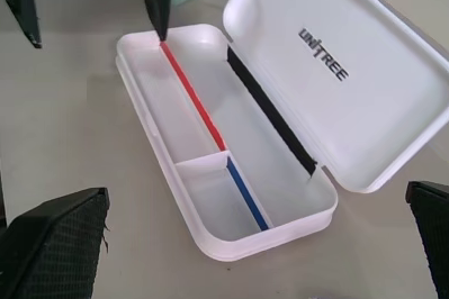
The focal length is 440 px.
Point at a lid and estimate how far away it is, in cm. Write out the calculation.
Position in the image: (364, 92)
Edge pixels: (277, 108), (382, 3)
Span in pixels = √((382 - 277)² + (108 - 3)²) = 148 px
True span ≈ 9.2 cm
Depth = focal length · true span / span in pixels = 440 · 9.2 / 148 = 27.4 cm
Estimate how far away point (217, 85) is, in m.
0.35
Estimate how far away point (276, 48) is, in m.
0.31
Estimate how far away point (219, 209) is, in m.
0.27
